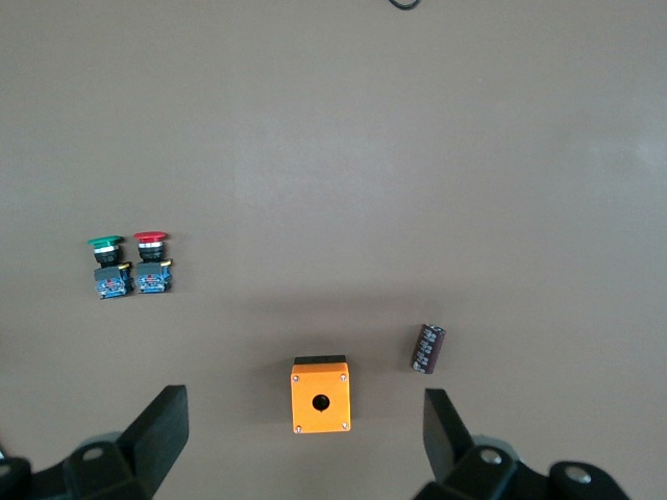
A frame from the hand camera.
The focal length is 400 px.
<question>What advance is still needed to bring the fingertips level with the orange box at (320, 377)? Reply in plain English.</question>
<answer>323 mm more.</answer>
